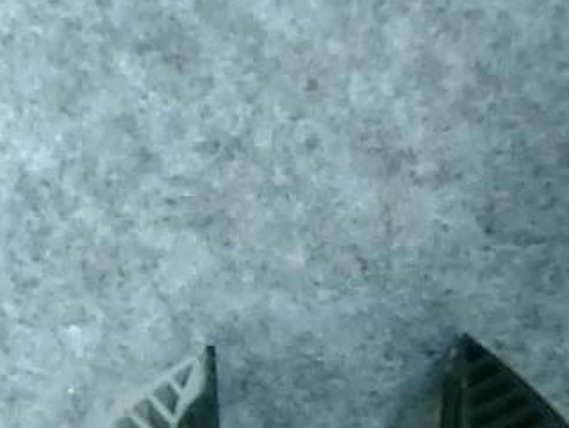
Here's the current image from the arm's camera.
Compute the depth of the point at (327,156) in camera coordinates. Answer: 10.9 centimeters
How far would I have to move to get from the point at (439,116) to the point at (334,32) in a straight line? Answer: 1.7 centimeters
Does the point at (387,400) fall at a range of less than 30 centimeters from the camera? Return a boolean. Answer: True
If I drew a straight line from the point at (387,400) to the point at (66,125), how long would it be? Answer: 5.9 centimeters
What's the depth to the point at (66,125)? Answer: 11.0 centimeters
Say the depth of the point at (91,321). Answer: 11.6 centimeters
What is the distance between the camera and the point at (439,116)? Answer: 10.6 centimeters
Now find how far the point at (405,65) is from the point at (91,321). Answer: 5.7 centimeters
